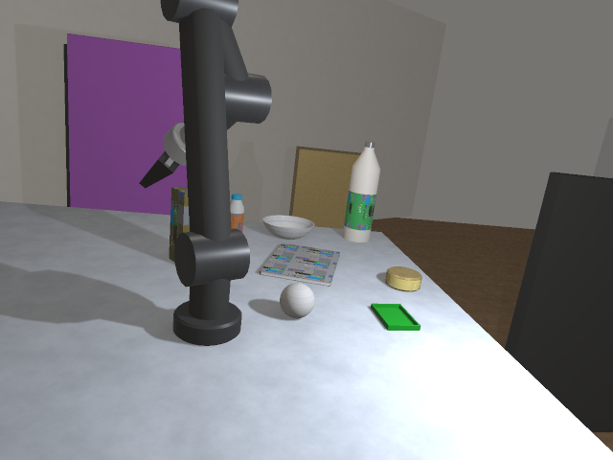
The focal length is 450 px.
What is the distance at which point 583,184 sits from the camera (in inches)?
65.87

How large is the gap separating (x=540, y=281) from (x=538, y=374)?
0.428 metres

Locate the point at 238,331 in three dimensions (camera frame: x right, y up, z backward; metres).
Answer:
(-0.114, -0.171, -0.755)

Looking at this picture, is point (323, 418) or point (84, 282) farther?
point (84, 282)

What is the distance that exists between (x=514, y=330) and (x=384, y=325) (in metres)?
1.250

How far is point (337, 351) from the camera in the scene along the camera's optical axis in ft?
2.457

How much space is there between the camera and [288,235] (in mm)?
1318

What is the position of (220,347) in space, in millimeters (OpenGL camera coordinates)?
(-138, -189, -718)

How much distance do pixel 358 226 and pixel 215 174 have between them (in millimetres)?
771

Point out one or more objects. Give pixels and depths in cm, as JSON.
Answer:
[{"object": "tray", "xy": [395, 317], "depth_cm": 89.6}, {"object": "can", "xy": [403, 279], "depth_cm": 103.8}, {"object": "book", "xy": [302, 264], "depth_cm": 111.5}, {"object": "bottle", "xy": [362, 195], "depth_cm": 137.6}]

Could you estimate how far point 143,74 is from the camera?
7.271 ft

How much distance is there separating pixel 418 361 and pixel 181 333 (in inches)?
15.44

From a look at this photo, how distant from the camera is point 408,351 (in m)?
0.777

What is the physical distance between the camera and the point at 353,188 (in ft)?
4.543

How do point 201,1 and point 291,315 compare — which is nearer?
point 201,1

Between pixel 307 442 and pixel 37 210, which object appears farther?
pixel 37 210

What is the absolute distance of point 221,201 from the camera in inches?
27.76

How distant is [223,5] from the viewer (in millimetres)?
692
